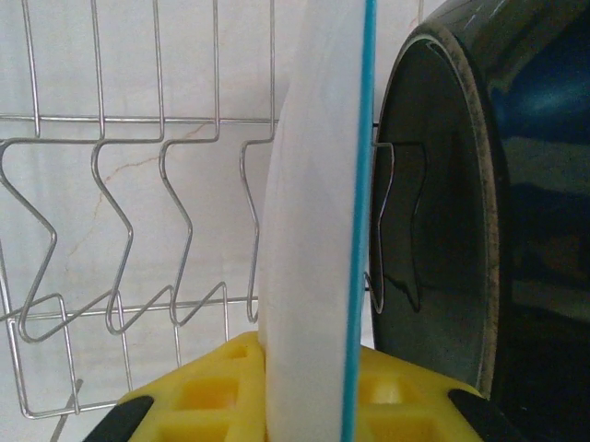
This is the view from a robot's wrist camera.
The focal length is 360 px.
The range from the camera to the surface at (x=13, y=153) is 19.9 centimeters.
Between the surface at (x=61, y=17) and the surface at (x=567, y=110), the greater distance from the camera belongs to the surface at (x=61, y=17).
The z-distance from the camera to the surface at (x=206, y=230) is 23.0 centimeters.
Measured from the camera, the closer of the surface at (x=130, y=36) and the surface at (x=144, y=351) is the surface at (x=130, y=36).
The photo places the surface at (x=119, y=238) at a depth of 21.9 centimeters.
